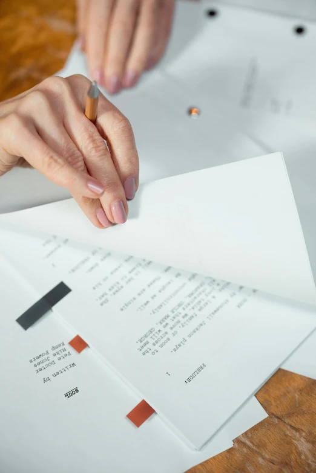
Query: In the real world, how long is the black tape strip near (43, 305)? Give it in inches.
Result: It's about 1.7 inches long.
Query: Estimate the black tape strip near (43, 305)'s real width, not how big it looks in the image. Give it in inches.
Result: Something like 0.4 inches.
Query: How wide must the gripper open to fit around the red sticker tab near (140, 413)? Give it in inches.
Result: Something like 0.4 inches.
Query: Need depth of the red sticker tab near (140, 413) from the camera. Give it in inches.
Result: I'd say 15.0 inches.
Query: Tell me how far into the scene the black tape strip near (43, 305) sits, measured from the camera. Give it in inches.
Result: The depth is 16.1 inches.
